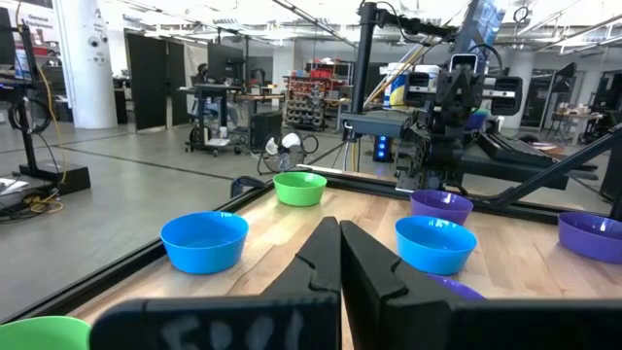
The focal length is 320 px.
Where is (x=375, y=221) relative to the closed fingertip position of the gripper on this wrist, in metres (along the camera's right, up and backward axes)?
(0.081, -0.045, -0.355)

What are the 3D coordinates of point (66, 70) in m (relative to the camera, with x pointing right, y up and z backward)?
(-3.001, 1.303, -3.778)

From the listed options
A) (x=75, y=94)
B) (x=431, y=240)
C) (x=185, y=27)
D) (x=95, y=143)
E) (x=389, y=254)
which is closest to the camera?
(x=389, y=254)

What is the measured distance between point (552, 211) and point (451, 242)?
0.249 m

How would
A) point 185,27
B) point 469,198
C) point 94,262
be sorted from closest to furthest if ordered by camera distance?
point 469,198
point 94,262
point 185,27

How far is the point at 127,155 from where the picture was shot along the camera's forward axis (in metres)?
3.258

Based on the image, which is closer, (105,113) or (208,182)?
(208,182)

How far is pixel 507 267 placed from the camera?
1.202 feet

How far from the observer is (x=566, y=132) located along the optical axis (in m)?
3.580

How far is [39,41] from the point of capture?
3697 millimetres

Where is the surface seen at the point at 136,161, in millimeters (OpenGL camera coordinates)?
(-1741, 157, -3074)

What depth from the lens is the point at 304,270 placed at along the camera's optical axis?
2.71 inches

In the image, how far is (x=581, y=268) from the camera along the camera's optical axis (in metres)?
0.366

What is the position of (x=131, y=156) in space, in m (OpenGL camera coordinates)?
(-1.878, 0.225, -3.225)

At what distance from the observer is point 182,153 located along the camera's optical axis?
333.0 centimetres

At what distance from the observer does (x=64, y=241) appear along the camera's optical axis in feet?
5.872

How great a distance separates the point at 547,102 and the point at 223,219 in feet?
14.565

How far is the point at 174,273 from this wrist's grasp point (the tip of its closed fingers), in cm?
30.5

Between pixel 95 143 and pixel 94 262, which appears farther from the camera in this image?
pixel 95 143

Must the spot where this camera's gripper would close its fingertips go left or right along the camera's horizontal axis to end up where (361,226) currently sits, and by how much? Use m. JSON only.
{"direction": "right", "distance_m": 0.058}

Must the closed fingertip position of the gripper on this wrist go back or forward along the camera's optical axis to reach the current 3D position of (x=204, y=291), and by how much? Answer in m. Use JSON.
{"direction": "forward", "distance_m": 0.217}

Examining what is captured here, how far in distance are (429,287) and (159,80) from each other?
468.3cm

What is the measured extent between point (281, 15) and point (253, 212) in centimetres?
432.8

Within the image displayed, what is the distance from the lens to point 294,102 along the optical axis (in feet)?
13.551

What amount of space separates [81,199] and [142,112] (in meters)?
2.077

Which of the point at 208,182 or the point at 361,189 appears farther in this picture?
the point at 208,182

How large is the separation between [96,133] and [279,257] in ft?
14.813
